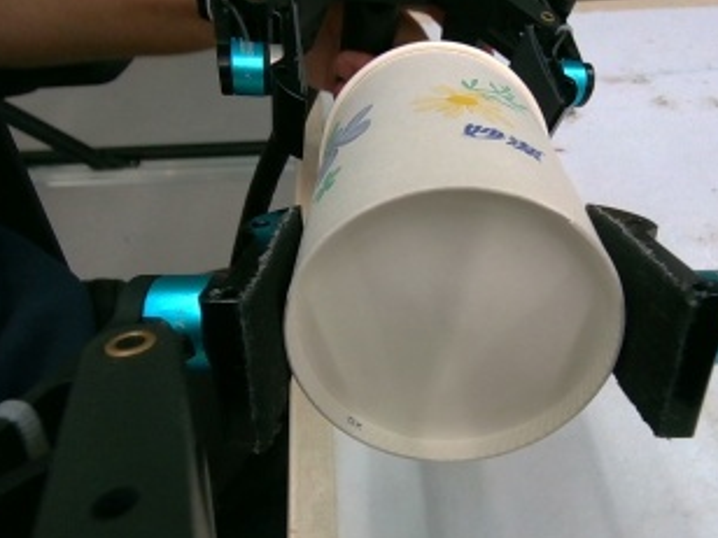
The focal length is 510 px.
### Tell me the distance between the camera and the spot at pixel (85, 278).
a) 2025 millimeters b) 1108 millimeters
b

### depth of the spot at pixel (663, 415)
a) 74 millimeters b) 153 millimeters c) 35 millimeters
a

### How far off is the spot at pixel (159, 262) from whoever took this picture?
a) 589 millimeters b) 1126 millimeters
b

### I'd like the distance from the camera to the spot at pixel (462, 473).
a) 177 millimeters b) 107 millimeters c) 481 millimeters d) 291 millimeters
a

